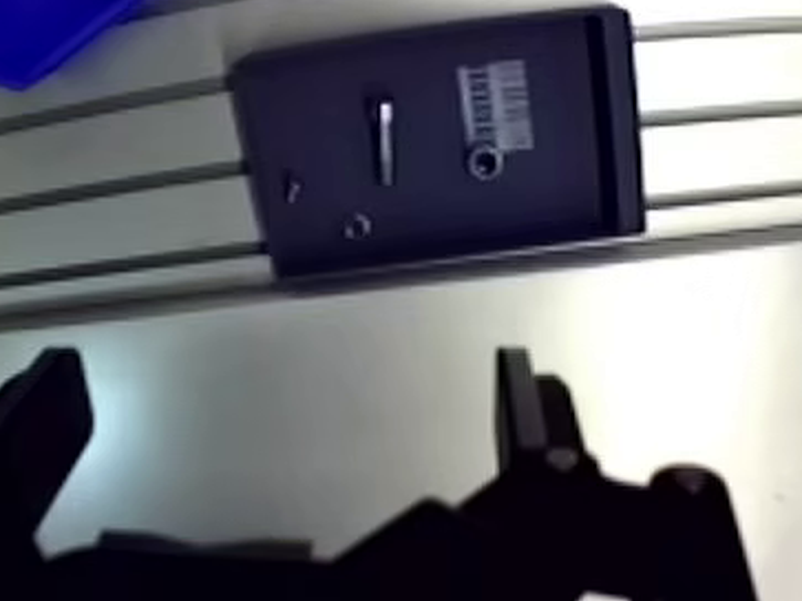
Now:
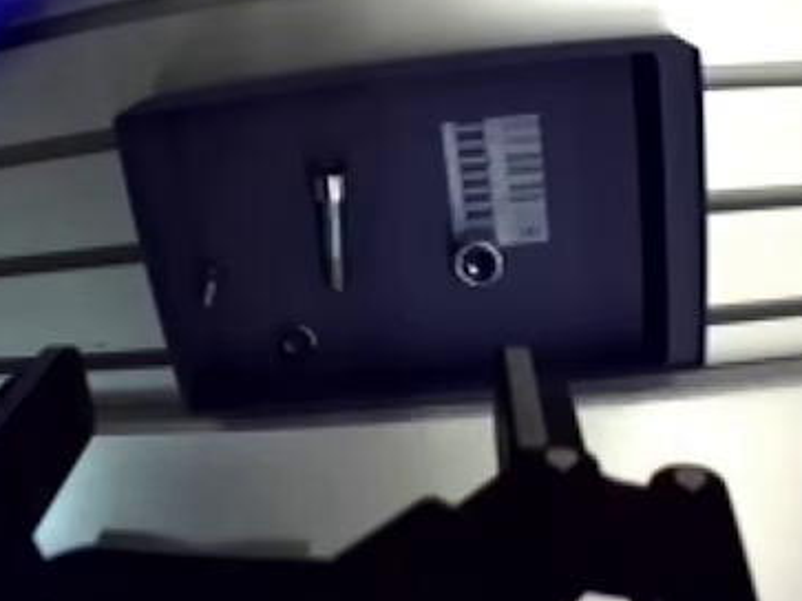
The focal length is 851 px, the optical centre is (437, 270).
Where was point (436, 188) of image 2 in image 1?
[454, 112]
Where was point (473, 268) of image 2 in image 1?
[482, 167]
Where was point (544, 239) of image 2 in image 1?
[530, 147]
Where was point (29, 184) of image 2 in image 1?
[152, 120]
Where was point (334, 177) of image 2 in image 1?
[386, 104]
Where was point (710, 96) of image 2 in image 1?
[639, 45]
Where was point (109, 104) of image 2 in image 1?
[218, 59]
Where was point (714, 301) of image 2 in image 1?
[650, 191]
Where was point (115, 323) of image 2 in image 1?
[219, 223]
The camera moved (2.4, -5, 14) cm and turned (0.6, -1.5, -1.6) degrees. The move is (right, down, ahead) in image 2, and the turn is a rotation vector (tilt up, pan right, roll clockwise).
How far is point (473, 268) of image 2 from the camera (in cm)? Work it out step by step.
Same point in image 1: (482, 167)
Lens distortion: small
Corrected for the turn = (482, 167) rotated by (-0.6, 1.5, 1.6) degrees = (507, 177)
Disparity in y = 177 - 268 = -91 px
Pixels from centre = 177 - 270 = -93 px
Depth = (focal length * move down - pixels from centre * move ahead) / disparity = (851 * (-5) - (-93) * 14) / (-91) = (-4255 - (-1302)) / (-91) = -2953 / (-91) = 32.5 cm
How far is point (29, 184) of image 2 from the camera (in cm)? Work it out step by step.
Same point in image 1: (152, 120)
Lens distortion: too large to triangulate
Depth by eye ~ 33.1 cm
